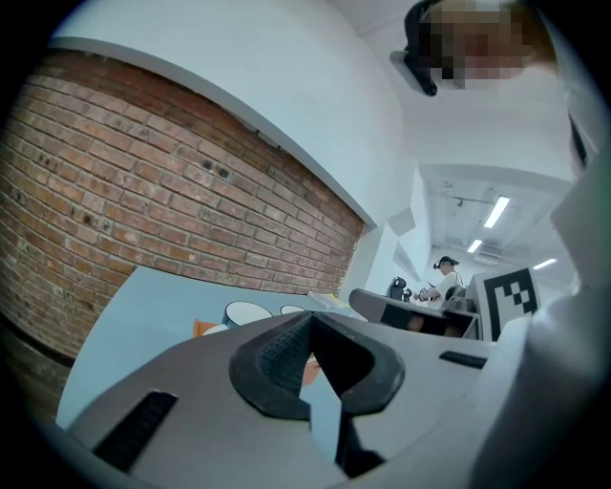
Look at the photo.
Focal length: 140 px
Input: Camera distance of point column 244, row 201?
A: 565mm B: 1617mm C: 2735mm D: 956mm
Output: A: 565mm
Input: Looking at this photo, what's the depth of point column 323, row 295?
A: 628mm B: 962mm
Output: B: 962mm
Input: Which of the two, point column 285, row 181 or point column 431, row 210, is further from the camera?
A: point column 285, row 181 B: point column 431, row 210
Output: B: point column 431, row 210
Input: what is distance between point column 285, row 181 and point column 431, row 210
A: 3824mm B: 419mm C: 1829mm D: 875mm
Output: A: 3824mm
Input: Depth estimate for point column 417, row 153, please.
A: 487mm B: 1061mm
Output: B: 1061mm
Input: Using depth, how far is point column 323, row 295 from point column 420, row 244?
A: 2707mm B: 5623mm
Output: A: 2707mm
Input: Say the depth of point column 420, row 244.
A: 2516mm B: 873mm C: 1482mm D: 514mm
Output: A: 2516mm
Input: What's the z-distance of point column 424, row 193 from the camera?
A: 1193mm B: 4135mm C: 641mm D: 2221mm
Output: D: 2221mm
